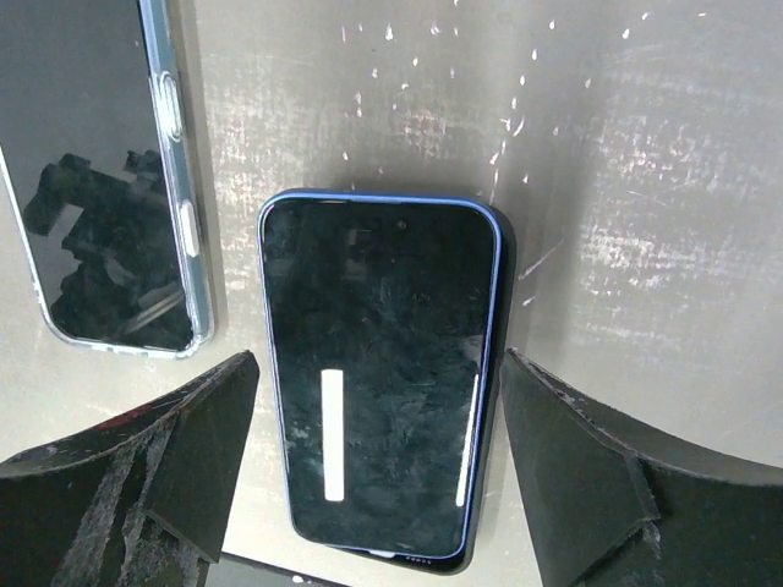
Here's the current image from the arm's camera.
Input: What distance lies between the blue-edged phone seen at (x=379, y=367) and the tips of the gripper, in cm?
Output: 0.2 cm, roughly.
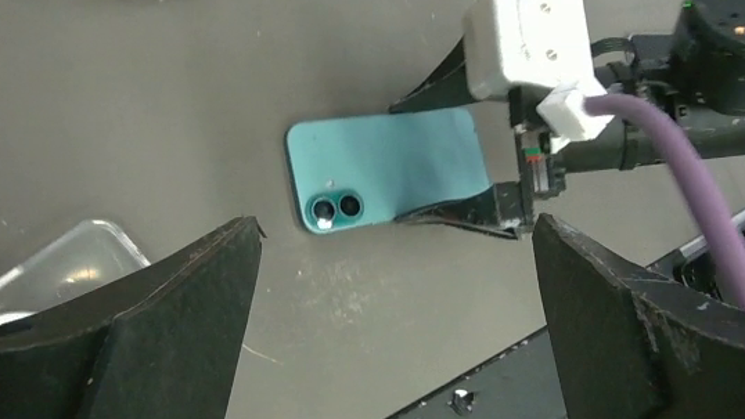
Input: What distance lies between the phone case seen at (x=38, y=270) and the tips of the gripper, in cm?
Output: 21.1 cm, roughly.
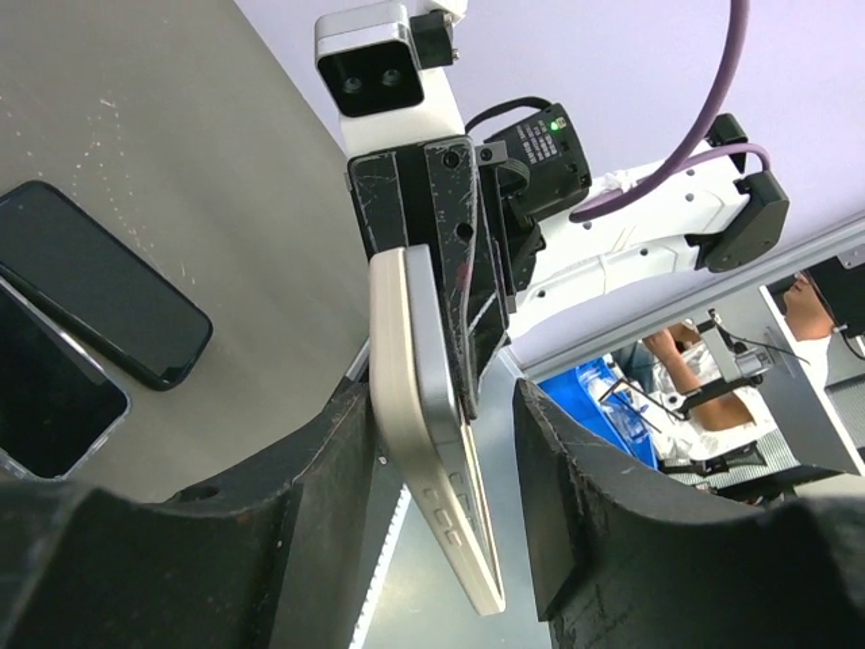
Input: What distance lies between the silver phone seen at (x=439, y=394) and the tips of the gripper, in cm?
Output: 2.4 cm, roughly.
